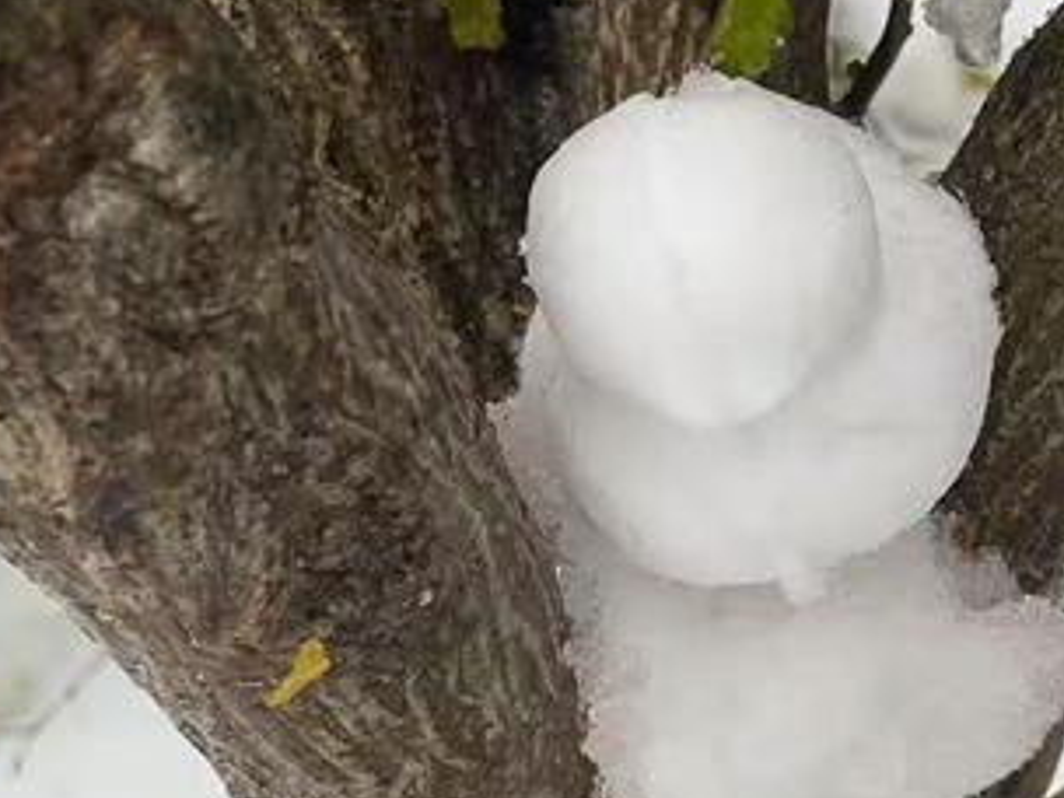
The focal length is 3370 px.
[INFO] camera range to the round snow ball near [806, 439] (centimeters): 63.4
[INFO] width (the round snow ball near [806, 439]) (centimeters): 8.6
